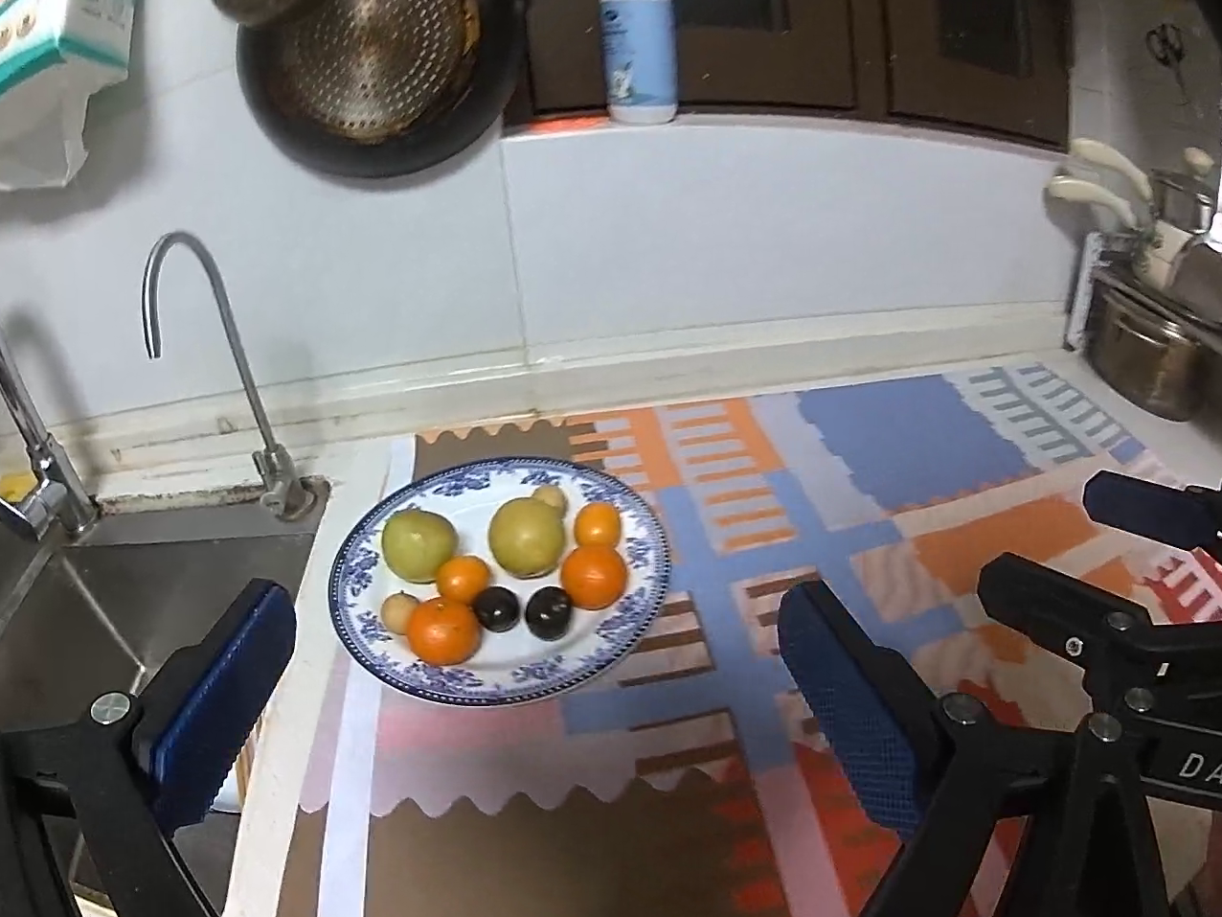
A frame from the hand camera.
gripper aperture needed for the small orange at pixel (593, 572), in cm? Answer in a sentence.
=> The small orange at pixel (593, 572) has a width of 3.8 cm.
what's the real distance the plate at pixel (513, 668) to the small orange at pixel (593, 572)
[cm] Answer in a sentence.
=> In the real scene, the plate at pixel (513, 668) and the small orange at pixel (593, 572) are separated by 7.1 cm, point to point.
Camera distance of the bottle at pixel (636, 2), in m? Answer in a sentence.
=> The distance from the camera to the bottle at pixel (636, 2) is 0.379 m.
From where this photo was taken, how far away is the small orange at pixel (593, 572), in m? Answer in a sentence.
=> The depth of the small orange at pixel (593, 572) is 0.326 m.
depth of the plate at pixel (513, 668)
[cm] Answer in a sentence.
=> Along the camera's viewing axis, the plate at pixel (513, 668) is 30.0 cm out.
